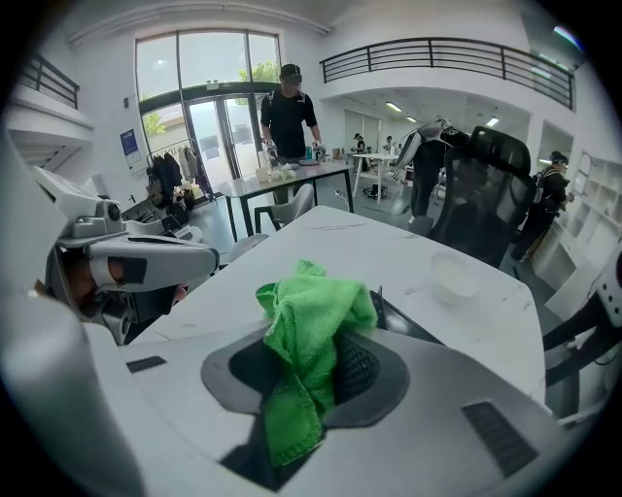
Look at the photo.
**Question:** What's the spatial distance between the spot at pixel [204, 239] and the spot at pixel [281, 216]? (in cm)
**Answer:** 180.0cm

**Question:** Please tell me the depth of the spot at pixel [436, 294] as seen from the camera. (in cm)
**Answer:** 20.3cm

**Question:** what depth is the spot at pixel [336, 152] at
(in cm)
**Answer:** 444.7cm

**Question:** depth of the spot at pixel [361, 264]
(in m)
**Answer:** 0.275m

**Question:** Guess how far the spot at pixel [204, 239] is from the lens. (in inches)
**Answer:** 76.2in

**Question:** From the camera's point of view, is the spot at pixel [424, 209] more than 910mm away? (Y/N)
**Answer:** Y

